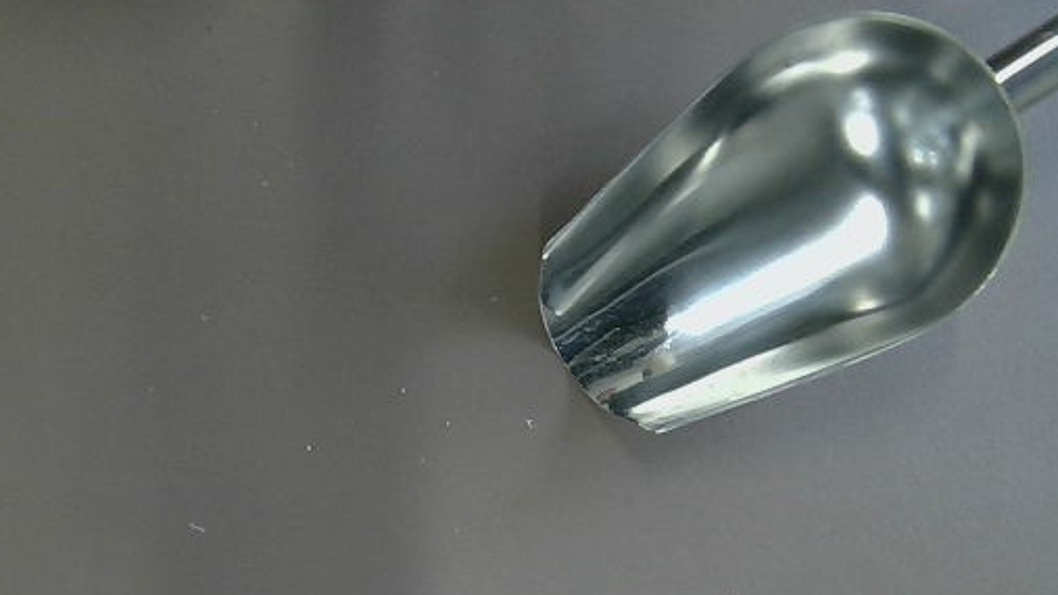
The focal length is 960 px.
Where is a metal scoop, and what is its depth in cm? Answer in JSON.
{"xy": [787, 220], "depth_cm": 28.9}
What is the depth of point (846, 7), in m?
0.316
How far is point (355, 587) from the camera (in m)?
0.327
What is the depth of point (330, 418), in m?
0.325
